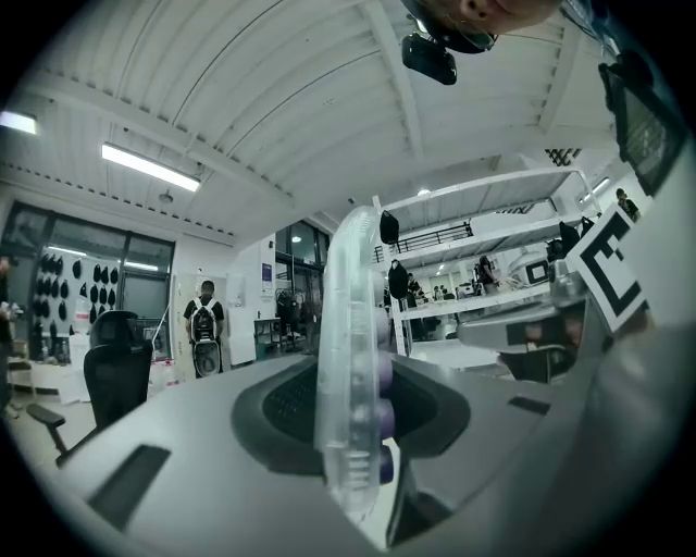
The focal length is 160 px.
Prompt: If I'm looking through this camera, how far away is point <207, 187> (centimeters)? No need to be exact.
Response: 171 centimeters

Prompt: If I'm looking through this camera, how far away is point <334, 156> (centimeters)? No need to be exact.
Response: 174 centimeters

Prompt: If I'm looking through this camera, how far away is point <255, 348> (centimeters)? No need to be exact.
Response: 276 centimeters

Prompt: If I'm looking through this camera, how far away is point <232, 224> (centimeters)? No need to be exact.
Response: 272 centimeters

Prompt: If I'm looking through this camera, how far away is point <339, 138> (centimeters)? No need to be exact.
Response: 151 centimeters

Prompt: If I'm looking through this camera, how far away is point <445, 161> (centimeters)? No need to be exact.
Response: 163 centimeters

